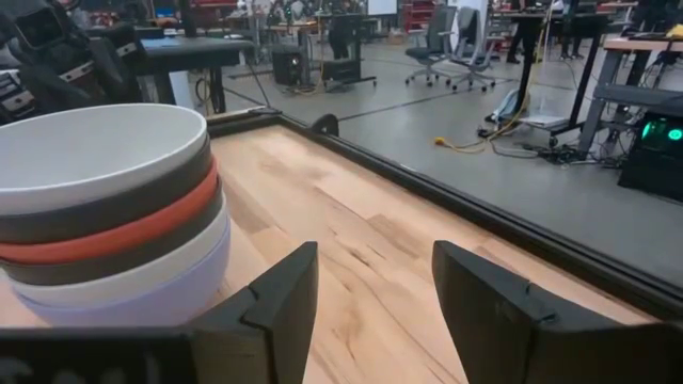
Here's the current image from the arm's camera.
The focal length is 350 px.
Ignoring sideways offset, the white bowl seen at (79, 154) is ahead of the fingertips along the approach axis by 17.7 centimetres.
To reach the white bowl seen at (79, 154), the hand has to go left.
